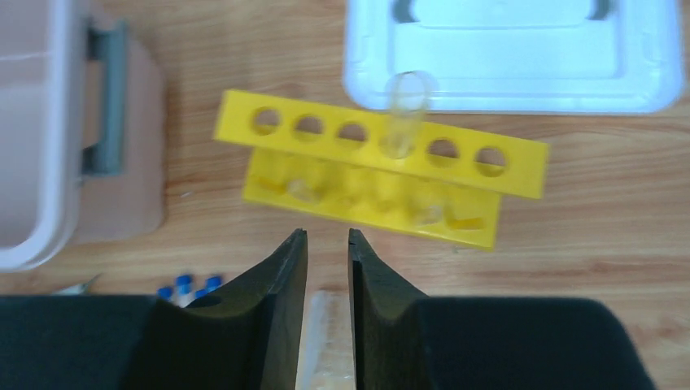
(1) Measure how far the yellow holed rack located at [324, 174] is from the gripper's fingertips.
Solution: 18 centimetres
